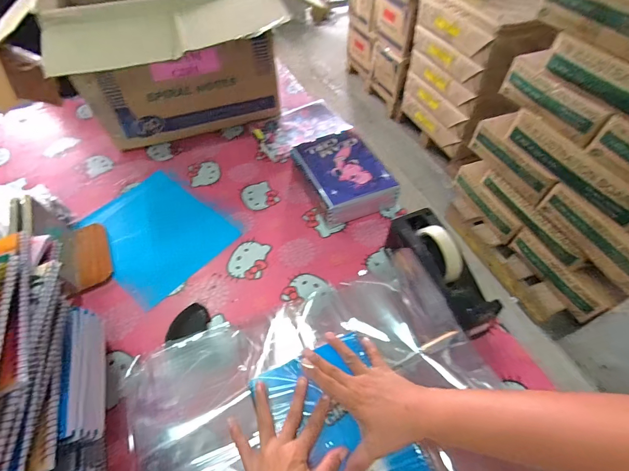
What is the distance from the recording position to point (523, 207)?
1.342 m

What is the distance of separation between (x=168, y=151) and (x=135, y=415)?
585 millimetres

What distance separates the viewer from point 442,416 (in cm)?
32.8

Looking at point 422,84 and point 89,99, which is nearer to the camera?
point 89,99

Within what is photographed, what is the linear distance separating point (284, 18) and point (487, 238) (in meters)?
1.360

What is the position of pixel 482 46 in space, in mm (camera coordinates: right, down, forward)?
(730, -819, 1425)

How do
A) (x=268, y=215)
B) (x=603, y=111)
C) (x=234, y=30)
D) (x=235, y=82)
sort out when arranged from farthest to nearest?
(x=603, y=111) > (x=235, y=82) > (x=268, y=215) > (x=234, y=30)

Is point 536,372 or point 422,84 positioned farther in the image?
point 422,84

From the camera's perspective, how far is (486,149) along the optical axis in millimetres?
1437

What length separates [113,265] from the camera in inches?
23.47

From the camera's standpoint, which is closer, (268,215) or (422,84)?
(268,215)

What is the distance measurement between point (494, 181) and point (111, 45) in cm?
145.0

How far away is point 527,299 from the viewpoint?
4.611 ft

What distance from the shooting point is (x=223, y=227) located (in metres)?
0.652

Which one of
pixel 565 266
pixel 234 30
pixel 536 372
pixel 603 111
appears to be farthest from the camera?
pixel 565 266

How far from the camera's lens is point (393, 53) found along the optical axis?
2.044 metres

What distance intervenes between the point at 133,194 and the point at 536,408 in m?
0.762

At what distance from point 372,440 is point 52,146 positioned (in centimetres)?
95.6

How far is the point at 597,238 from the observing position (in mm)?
1100

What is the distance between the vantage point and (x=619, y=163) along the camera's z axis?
0.996 metres

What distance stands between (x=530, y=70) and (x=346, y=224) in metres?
1.025

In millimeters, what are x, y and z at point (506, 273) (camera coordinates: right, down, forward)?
(854, 170, 1466)

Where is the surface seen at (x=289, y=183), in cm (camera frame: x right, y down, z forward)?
(-5.5, -11.3, 72.2)
